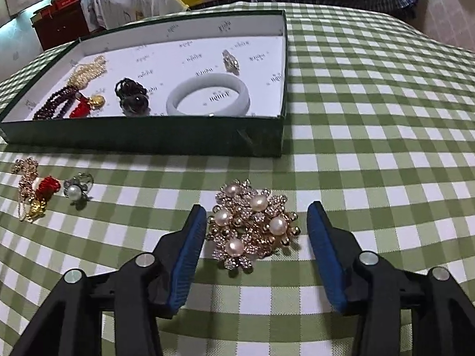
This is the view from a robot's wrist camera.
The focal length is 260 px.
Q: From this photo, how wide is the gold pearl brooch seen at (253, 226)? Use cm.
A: 4.5 cm.
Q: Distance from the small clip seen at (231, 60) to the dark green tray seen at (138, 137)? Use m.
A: 0.129 m.
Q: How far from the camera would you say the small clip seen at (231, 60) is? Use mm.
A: 248 mm.
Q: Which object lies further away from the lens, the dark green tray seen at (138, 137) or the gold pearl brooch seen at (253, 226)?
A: The dark green tray.
